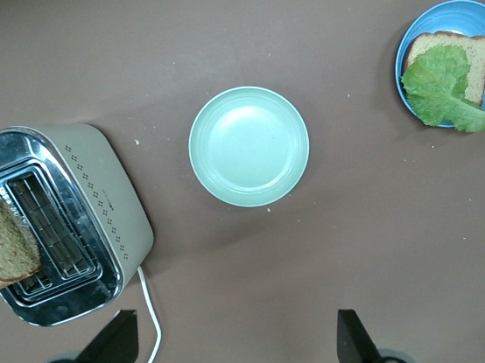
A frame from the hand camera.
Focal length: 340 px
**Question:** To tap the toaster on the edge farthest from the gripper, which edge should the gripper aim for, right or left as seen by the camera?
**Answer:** left

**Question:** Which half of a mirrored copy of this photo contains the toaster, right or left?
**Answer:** right

